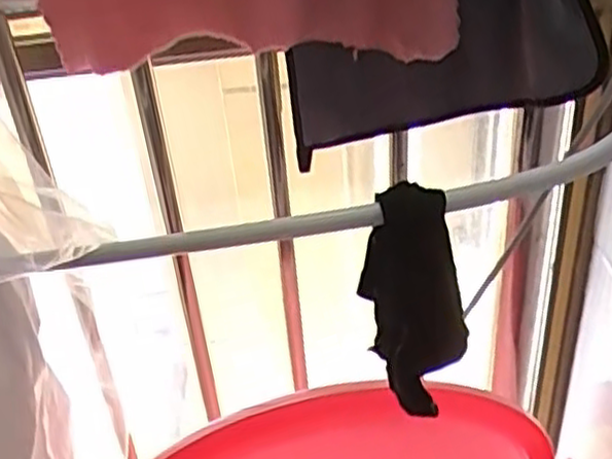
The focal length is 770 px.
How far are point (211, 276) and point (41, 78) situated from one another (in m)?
0.279

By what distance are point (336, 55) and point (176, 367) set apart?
404mm

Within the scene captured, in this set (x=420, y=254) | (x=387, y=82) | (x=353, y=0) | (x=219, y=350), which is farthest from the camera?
(x=219, y=350)

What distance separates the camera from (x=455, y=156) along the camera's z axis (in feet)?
2.414

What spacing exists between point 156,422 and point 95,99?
391 millimetres

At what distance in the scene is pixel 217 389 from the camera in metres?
0.877

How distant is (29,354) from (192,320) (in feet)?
0.609

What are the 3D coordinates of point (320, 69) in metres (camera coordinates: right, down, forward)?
(0.012, -0.135, 0.647)

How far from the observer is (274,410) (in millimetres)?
756

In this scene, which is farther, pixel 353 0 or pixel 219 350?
pixel 219 350

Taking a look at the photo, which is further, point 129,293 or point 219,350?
point 219,350

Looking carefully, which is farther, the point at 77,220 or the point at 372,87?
the point at 372,87

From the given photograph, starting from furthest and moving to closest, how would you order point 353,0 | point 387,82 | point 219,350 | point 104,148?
1. point 104,148
2. point 219,350
3. point 353,0
4. point 387,82

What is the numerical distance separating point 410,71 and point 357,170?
121 millimetres

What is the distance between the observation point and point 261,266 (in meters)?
0.726

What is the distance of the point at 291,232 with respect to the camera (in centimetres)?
58.2

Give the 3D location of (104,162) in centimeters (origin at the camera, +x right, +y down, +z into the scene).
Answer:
(-25.4, -8.5, 95.9)

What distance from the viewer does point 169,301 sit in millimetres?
741

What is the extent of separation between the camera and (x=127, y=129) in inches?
33.72

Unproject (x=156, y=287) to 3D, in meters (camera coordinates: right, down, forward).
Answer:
(-0.140, 0.055, 0.718)

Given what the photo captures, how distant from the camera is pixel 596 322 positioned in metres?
0.950

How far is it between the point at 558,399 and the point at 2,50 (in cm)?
79.4

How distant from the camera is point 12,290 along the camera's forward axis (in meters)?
0.631
